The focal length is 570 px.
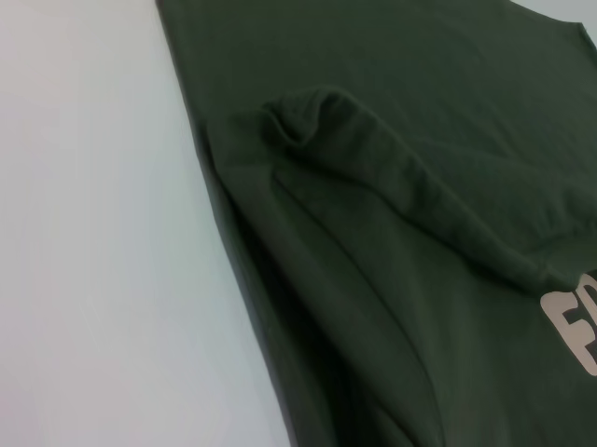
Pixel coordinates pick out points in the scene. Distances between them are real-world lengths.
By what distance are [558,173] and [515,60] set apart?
0.440 ft

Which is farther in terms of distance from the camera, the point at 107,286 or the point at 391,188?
the point at 391,188

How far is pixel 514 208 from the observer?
34.5 centimetres

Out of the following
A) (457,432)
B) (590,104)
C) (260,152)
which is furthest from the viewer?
(590,104)

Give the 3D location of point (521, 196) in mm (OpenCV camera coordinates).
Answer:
(143, -19, 356)

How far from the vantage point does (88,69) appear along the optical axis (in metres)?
0.237

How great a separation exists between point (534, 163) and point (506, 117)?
1.67 inches

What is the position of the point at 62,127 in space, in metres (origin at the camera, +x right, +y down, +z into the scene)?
(-0.086, -0.037, 0.213)

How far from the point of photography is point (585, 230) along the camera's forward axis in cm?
37.7

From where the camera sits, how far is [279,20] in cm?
33.5

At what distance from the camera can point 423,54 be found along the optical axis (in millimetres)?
406

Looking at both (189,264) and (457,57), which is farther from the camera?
(457,57)

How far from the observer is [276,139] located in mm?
269

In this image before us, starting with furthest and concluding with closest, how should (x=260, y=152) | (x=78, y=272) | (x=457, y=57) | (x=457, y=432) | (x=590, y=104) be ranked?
1. (x=590, y=104)
2. (x=457, y=57)
3. (x=260, y=152)
4. (x=457, y=432)
5. (x=78, y=272)

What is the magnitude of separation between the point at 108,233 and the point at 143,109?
2.61 inches

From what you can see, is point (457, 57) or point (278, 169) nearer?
point (278, 169)

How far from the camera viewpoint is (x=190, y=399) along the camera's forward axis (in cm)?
18.0

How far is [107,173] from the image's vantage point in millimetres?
212

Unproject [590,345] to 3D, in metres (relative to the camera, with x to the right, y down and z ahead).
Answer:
(0.158, 0.063, 0.305)

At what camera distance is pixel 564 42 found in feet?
1.895

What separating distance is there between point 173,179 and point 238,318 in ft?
0.207

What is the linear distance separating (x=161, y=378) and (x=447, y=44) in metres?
0.355

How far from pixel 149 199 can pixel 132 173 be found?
0.042ft
